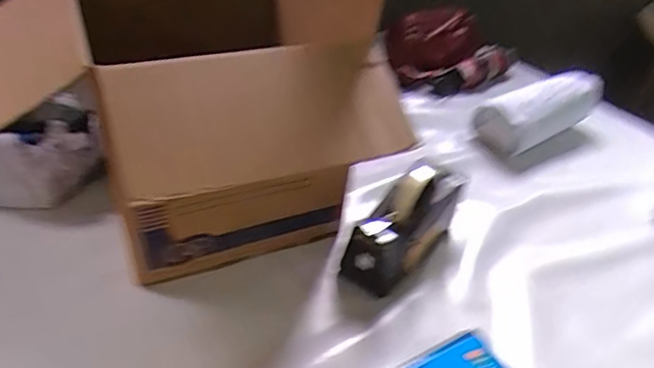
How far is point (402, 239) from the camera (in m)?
0.653
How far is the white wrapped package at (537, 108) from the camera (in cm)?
97.0
